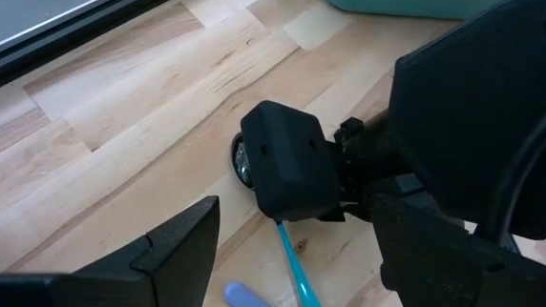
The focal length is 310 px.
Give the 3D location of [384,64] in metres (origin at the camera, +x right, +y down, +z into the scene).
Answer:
(0.128, -0.103, 0.358)

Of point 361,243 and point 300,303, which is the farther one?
point 361,243

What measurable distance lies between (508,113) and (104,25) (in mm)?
327

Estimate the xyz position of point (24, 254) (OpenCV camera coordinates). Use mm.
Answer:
(-184, 75, 224)

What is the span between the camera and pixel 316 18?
36.0 cm

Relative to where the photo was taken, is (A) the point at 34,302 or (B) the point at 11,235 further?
(B) the point at 11,235

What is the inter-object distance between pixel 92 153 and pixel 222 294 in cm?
16.0

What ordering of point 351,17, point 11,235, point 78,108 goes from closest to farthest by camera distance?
1. point 11,235
2. point 78,108
3. point 351,17

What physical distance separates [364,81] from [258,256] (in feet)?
0.72

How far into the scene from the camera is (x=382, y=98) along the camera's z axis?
340mm

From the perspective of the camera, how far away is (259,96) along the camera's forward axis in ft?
1.02

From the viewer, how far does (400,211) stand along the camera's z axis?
0.296 ft

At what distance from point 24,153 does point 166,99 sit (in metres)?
0.12

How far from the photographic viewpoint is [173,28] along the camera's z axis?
0.32 metres

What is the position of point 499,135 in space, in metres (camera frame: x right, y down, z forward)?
(0.066, -0.005, 0.090)

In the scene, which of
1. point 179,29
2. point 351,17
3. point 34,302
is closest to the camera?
point 34,302

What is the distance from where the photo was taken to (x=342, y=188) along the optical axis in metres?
0.19

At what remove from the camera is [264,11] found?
13.68 inches

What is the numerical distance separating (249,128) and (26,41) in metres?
0.24

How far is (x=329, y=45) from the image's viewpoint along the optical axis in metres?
0.35

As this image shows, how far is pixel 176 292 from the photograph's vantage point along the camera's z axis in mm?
69

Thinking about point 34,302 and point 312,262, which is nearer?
point 34,302

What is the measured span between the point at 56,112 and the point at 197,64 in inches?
5.17
